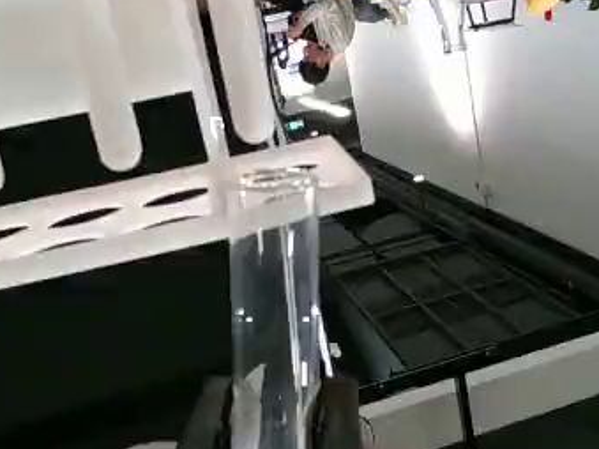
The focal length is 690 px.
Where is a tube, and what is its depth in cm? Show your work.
Location: (274, 241)
Edge pixels: (233, 386), (316, 386)
Size in the image = 316 − 233 = 83 px
Actual size ≈ 1.7 cm
Depth = focal length × actual size / size in the image = 690 × 1.7 / 83 = 14.1 cm
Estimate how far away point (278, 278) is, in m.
0.138
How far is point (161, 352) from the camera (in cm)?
142.8
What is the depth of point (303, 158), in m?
0.198
